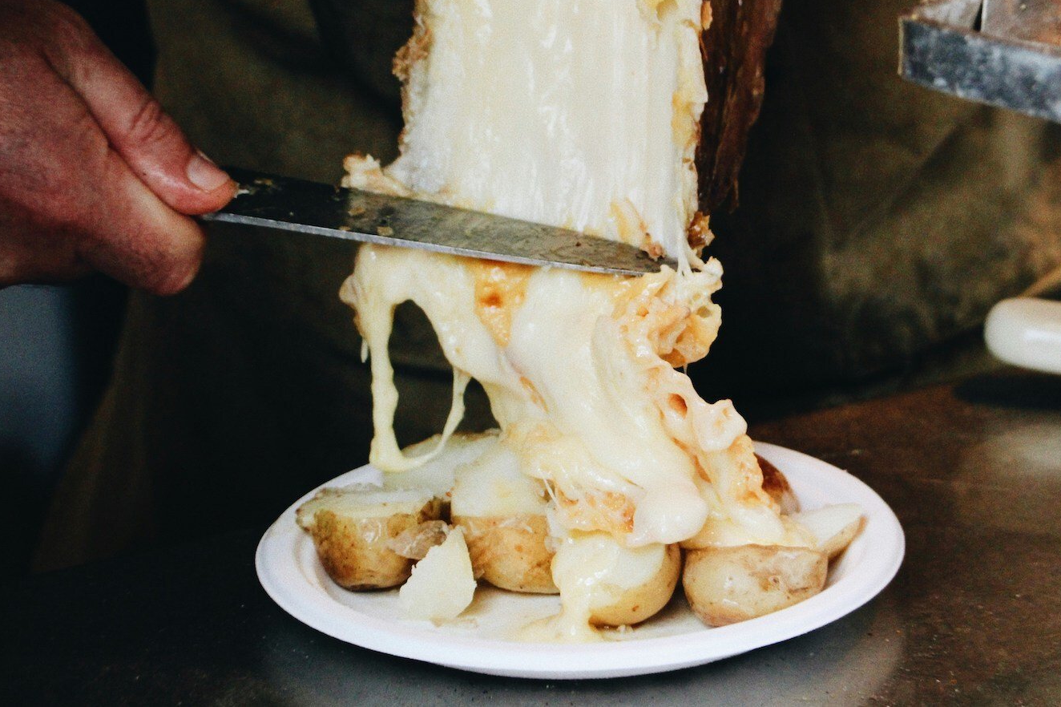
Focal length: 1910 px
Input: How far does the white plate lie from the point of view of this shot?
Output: Depth: 55.8 cm.
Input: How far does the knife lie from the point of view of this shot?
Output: Depth: 65.7 cm.
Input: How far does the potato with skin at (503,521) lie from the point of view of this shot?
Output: Depth: 64.0 cm.
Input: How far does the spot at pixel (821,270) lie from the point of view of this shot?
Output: Depth: 102.0 cm.
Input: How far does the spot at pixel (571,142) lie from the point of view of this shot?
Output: Depth: 67.7 cm.
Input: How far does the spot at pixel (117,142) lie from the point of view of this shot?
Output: Depth: 67.4 cm.
